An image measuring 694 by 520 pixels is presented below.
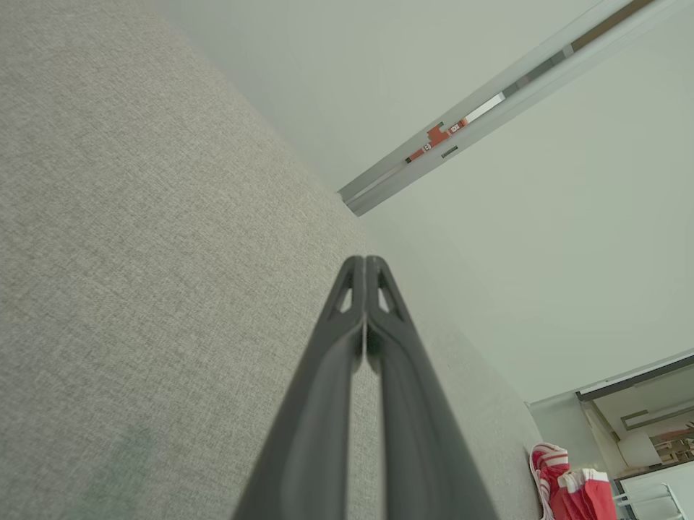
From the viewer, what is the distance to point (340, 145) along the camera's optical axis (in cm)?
71.1

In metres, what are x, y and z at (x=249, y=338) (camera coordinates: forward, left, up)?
(0.218, 0.060, -0.048)

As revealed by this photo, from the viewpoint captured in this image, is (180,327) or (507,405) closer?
(180,327)

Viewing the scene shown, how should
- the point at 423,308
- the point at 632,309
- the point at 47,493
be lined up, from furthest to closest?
the point at 632,309 → the point at 423,308 → the point at 47,493

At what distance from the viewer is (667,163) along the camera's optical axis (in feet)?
2.204

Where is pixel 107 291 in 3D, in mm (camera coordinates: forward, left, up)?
(168, 114, -15)

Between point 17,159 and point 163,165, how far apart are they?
79mm

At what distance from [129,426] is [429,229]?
72.6 cm

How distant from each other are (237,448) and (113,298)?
0.320 ft

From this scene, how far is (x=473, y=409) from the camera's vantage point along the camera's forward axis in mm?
433

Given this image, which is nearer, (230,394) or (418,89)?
(230,394)

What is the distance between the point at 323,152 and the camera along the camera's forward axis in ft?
2.374

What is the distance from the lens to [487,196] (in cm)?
74.6

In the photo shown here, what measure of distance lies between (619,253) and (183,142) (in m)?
0.947

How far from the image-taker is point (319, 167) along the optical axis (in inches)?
29.28

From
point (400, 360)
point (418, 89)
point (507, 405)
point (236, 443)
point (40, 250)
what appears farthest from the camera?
point (418, 89)

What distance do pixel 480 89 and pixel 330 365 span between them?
69.9 centimetres

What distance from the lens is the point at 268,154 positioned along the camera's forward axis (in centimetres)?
34.9

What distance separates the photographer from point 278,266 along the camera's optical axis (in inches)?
10.67

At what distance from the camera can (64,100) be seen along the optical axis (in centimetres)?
19.5

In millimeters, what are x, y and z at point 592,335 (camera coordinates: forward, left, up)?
(973, -693, -214)

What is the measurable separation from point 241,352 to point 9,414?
104 mm

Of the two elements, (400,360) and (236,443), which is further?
(236,443)
